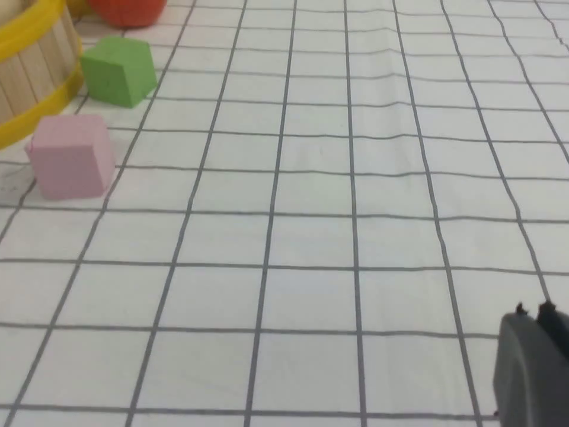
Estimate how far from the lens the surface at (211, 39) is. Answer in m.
0.494 m
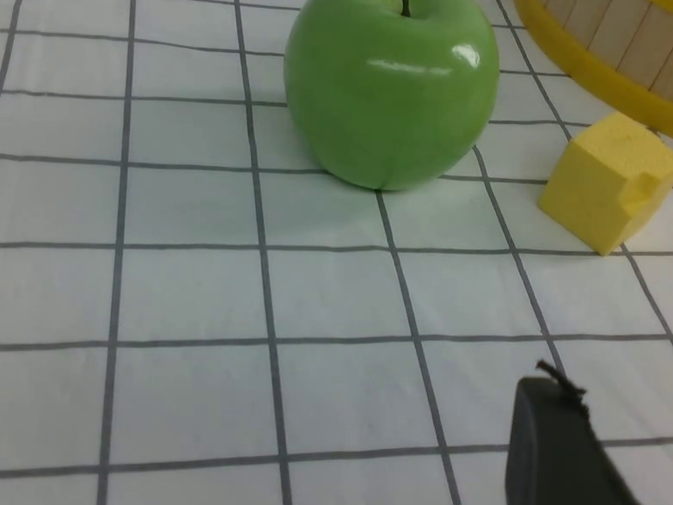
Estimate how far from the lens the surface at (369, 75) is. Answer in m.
0.263 m
